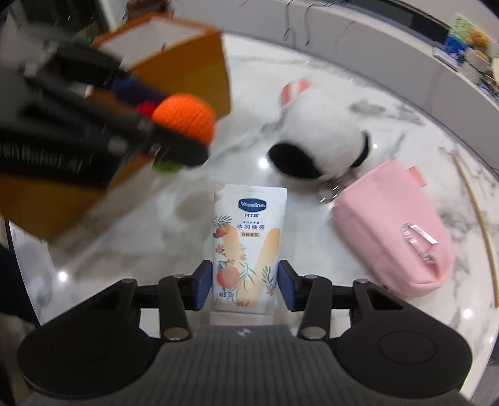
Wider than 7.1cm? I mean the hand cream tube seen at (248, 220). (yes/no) No.
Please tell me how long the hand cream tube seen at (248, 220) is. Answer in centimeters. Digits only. 7.7
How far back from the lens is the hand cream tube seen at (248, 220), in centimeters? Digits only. 13.9
